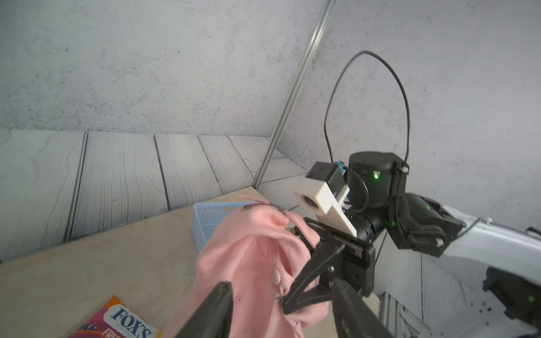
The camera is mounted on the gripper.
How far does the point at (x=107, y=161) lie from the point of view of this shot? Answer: Estimated at 418 mm.
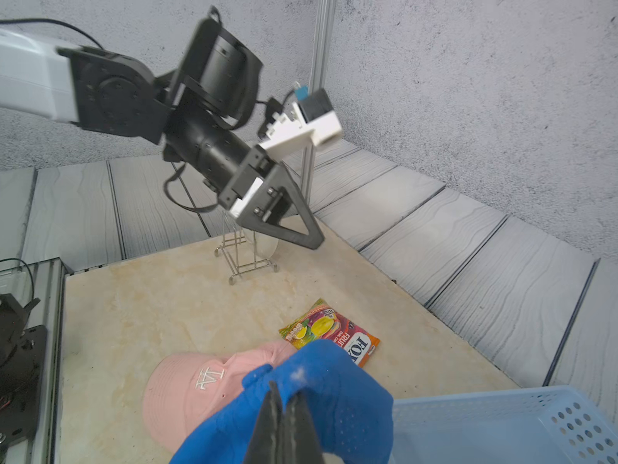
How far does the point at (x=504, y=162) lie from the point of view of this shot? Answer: Estimated at 481 mm.
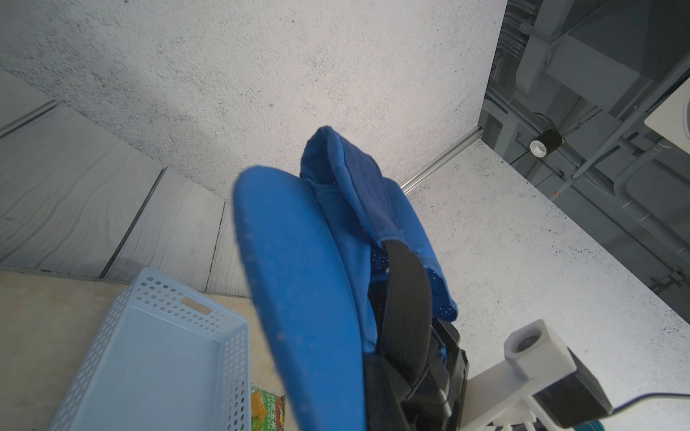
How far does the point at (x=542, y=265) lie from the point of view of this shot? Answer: Estimated at 642 mm.
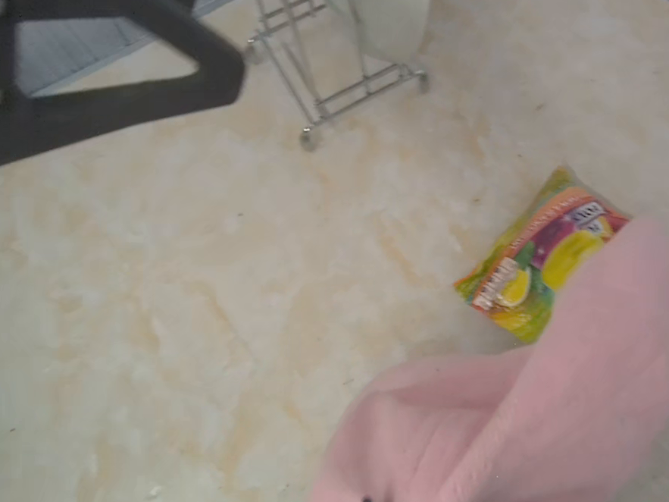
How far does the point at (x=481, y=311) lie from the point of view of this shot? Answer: Estimated at 355 mm.
